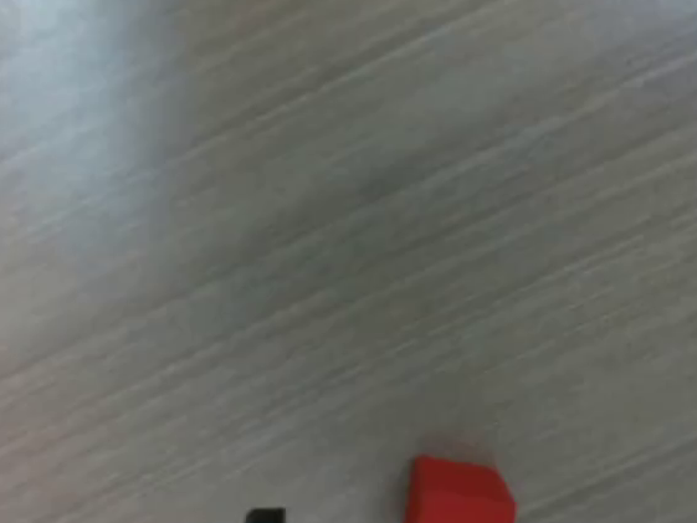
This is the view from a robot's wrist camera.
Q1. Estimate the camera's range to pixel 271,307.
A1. Somewhere near 226 millimetres.

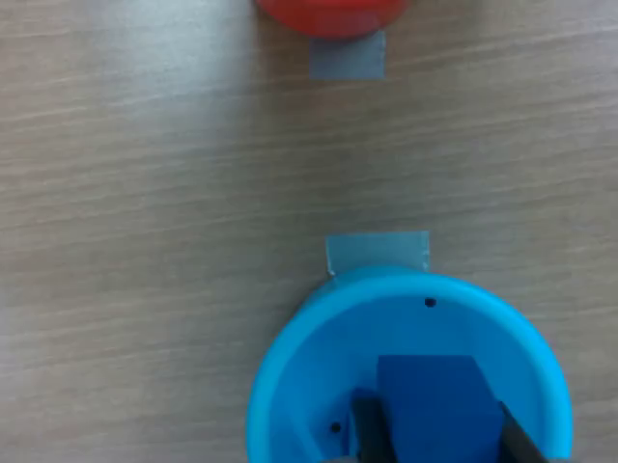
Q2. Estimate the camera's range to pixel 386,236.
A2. Somewhere near 251 millimetres.

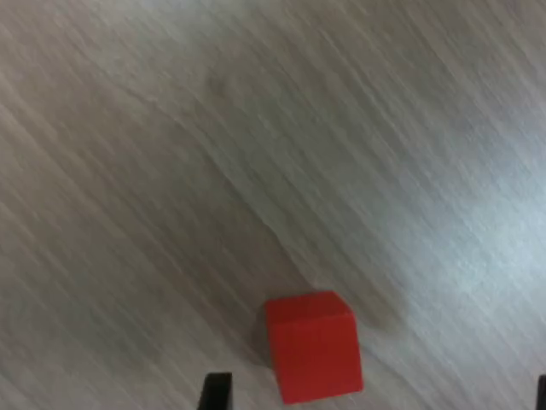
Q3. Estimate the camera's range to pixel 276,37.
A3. Somewhere near 171 millimetres.

